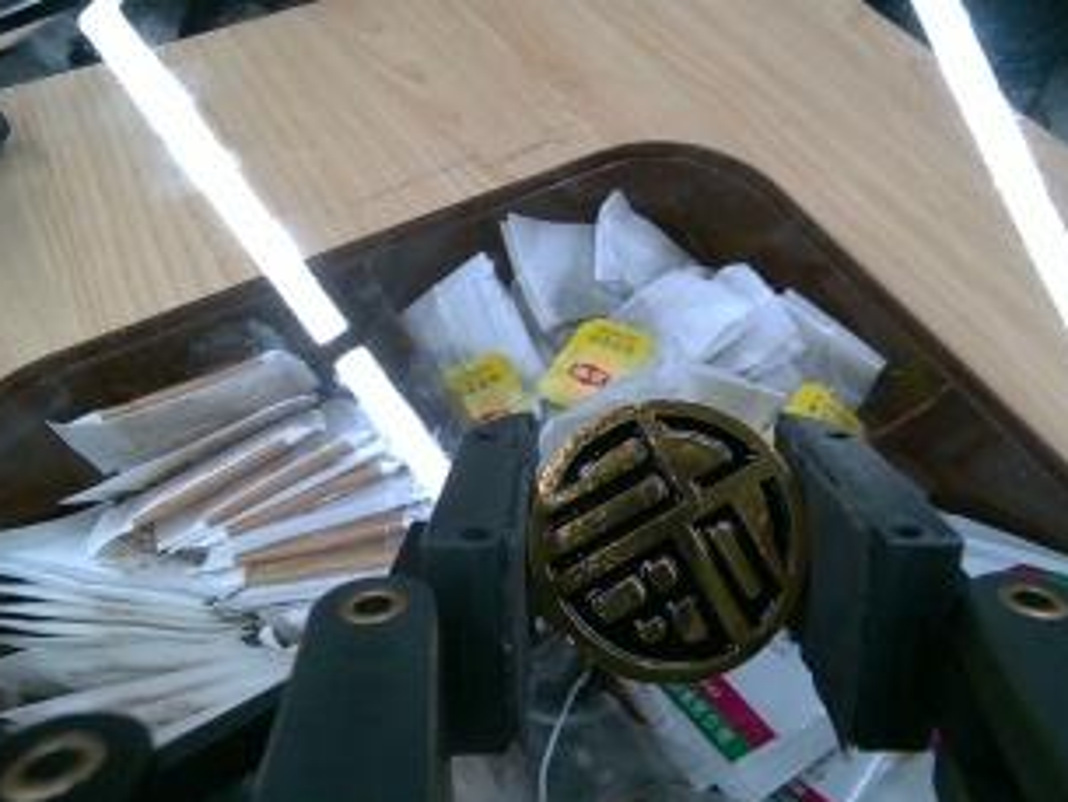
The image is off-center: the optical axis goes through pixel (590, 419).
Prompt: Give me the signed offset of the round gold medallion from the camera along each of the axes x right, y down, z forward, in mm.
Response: (9, 11, 89)

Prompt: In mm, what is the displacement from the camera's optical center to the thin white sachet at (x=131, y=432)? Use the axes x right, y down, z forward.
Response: (-125, 3, 206)

